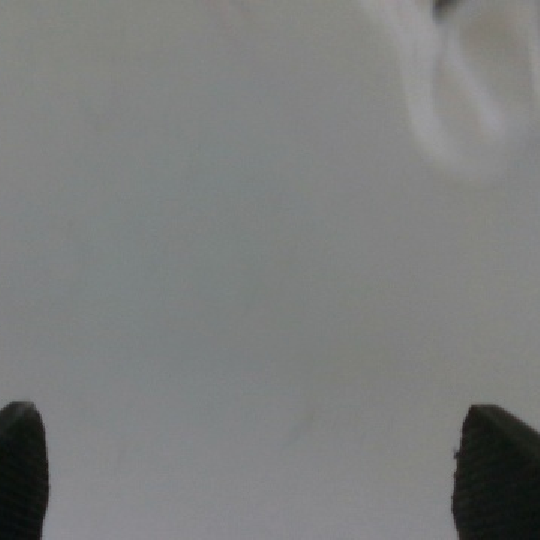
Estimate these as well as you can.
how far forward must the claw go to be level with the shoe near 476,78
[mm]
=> approx. 188 millimetres
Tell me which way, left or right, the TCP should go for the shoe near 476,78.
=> right
